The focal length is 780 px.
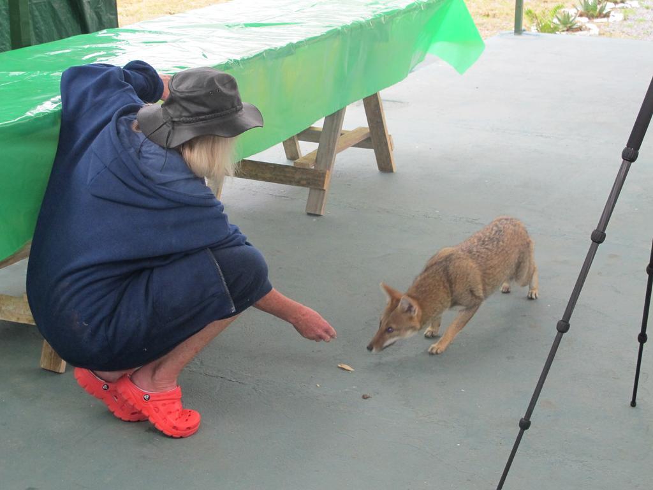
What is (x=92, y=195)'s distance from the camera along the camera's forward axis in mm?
2600

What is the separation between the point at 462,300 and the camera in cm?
370

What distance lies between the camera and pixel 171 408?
291cm

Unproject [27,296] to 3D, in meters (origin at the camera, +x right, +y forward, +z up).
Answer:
(-1.19, 3.11, -0.21)

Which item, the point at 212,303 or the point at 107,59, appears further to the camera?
the point at 107,59

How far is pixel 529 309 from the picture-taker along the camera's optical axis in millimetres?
3965

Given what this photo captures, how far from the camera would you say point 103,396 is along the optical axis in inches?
118

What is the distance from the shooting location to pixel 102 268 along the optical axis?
2.62 m

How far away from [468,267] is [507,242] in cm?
32

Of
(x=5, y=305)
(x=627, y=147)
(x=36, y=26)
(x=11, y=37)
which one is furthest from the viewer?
(x=36, y=26)

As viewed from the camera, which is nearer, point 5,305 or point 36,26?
point 5,305

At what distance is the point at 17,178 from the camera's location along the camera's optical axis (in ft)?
8.91

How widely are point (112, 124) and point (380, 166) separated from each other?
11.2 ft

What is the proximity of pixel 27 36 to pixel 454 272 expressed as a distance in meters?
3.45

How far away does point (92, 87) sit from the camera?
2889 millimetres

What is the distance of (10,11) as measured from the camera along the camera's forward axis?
5250 millimetres

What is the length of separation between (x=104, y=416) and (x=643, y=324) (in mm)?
2106

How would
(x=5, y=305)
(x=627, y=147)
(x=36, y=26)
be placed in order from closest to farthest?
(x=627, y=147) → (x=5, y=305) → (x=36, y=26)

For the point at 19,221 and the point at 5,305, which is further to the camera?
the point at 5,305

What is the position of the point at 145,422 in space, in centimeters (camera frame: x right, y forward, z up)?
(-70, 302, -69)

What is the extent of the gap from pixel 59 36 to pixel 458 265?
14.3 feet

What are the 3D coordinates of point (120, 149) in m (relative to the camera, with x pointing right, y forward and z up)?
(-0.68, 2.58, 0.31)

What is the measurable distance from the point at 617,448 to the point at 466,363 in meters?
0.79
